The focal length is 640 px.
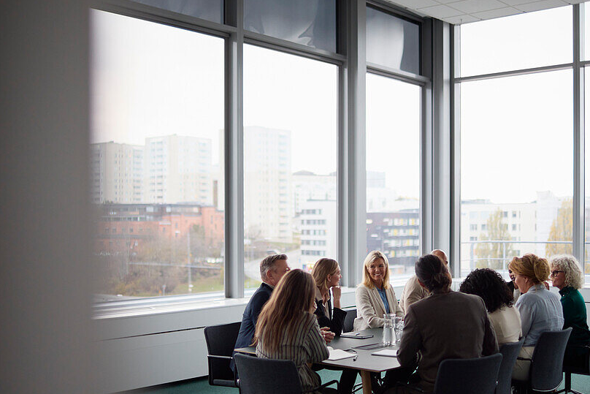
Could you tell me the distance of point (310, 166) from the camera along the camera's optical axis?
7.29 m

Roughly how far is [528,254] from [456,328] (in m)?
1.45

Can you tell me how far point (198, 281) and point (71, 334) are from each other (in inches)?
227

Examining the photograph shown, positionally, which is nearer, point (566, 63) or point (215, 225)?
point (215, 225)

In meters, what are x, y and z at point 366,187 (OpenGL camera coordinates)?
(0.87, 0.12, -7.77)

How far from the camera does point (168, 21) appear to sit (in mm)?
5902

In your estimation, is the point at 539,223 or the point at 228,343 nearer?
the point at 228,343

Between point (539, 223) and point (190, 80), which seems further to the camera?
point (539, 223)

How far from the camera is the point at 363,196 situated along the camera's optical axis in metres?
7.65

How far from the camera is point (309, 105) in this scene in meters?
7.33

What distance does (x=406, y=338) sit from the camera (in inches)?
136

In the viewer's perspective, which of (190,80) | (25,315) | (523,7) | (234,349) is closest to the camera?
(25,315)

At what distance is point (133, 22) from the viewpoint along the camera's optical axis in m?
0.57

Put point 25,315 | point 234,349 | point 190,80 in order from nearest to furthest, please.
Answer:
point 25,315 < point 234,349 < point 190,80

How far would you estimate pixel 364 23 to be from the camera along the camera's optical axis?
7.69 metres

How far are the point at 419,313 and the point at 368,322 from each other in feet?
5.05

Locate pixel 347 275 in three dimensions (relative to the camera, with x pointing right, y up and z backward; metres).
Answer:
(0.63, -0.94, -7.62)

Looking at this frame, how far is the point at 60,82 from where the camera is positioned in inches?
19.1

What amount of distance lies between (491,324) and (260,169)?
11.9 ft

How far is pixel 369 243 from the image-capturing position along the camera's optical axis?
7.97m

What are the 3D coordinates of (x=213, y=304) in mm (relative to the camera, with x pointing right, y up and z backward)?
(-763, -1009, -6041)

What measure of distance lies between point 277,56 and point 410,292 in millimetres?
3051

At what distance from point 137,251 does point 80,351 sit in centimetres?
93
